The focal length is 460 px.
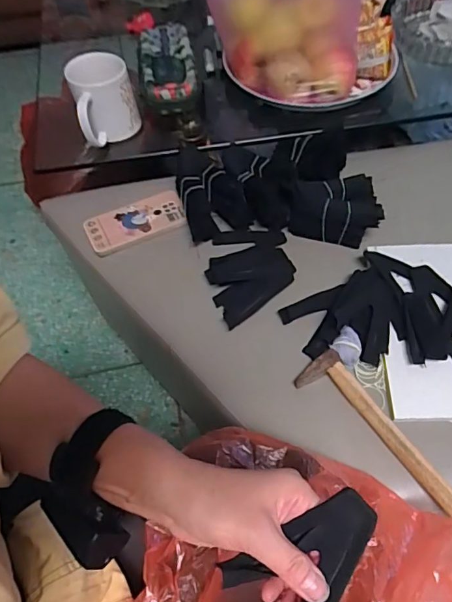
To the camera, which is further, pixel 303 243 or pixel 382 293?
pixel 303 243

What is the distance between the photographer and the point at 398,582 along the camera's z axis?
34.0 cm

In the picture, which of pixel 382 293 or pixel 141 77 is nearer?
pixel 382 293

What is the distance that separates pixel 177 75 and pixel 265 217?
308 mm

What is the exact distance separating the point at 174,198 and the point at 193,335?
253 millimetres

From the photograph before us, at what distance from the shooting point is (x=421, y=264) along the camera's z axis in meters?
0.676

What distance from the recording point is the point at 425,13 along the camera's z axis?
97.2 centimetres

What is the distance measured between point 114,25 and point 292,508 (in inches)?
92.84

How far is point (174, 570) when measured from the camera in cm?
35.1

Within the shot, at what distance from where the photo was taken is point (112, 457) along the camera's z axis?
30.6 centimetres

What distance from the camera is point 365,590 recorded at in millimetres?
347

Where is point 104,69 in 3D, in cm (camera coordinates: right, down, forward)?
(-16.6, -32.6, 80.7)

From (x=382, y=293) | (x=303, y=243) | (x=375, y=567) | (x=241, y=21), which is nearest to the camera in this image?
(x=375, y=567)

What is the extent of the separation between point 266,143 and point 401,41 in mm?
358

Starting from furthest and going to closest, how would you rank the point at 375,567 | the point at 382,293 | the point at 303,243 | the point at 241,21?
the point at 241,21
the point at 303,243
the point at 382,293
the point at 375,567

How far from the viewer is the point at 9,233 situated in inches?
53.32

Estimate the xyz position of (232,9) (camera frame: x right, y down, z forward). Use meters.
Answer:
(0.026, -0.466, 0.887)

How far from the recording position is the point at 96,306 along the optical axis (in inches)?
46.25

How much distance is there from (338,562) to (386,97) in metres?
0.878

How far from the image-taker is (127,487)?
303mm

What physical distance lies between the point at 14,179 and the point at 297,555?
1.469 meters

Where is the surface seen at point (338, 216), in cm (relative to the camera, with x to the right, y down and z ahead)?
(17.4, -11.6, 70.4)
